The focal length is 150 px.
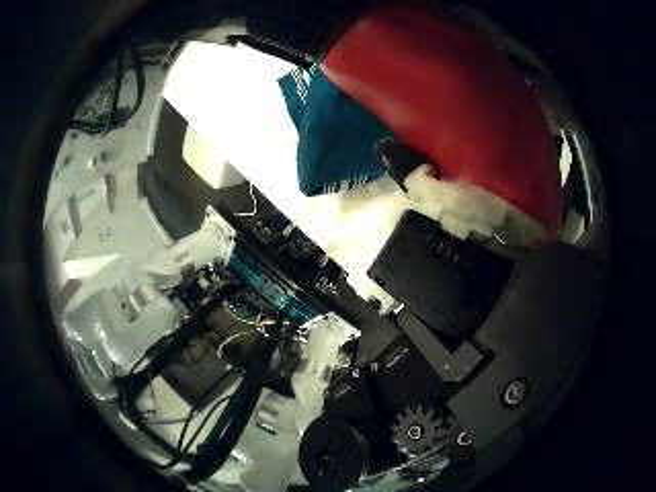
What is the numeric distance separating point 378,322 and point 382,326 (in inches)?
3.00

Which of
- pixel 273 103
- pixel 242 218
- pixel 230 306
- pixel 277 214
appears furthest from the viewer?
pixel 242 218

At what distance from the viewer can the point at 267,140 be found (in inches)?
12.79

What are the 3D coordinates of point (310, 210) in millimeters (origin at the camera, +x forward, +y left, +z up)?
(371, 35, 78)

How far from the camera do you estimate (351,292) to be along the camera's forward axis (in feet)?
4.248

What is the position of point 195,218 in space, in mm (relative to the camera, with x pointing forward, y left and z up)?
(1596, 1637, 304)

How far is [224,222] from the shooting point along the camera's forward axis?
0.391 meters

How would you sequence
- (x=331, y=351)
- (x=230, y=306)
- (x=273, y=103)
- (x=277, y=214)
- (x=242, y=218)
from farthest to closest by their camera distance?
(x=242, y=218) > (x=230, y=306) > (x=277, y=214) > (x=331, y=351) > (x=273, y=103)

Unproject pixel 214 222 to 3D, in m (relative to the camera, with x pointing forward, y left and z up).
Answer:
(0.399, 0.329, 0.059)

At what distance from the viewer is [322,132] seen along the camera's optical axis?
199 millimetres

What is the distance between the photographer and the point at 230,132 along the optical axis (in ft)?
1.112

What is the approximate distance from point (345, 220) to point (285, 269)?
0.703ft

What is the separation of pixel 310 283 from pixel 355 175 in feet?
1.100

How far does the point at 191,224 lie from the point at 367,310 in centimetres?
238.4

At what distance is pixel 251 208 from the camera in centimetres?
124.6

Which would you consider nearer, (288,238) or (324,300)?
(324,300)

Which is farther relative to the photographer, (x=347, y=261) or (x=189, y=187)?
(x=189, y=187)

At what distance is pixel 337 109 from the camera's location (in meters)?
0.184

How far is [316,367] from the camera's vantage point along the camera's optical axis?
337mm

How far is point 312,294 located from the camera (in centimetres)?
42.7

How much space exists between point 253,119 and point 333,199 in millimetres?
300

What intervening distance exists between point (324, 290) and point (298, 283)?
88 millimetres

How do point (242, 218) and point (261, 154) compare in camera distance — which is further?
point (242, 218)
